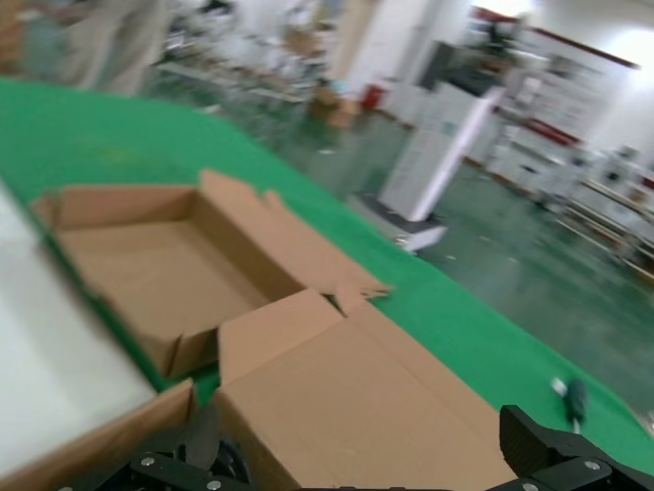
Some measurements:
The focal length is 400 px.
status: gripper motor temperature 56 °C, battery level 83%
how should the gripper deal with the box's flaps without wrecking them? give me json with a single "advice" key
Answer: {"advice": "pinch a flap gently near its edge and fold it slowly along the crease, without squeezing hard or pulling sideways"}
What's the camera depth reading for point [460, 246]? Report lengths in metres.
Answer: 3.62 metres
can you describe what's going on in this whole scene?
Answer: a robot's dark gripper is reaching over a table with a bright green surface, where brown packaging sits open. behind it is a large, blurry indoor workspace with a shiny green floor, a tall white machine or stand, and cluttered shelves or benches. the view is tilted and a bit out of focus.
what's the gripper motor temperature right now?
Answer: the gripper motor is at 56 °C.
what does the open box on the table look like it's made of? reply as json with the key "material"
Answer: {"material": "cardboard"}
I want to know how far the lid panel near [347, 399] is from the camera. Report lengths in metres.
Answer: 0.36 metres
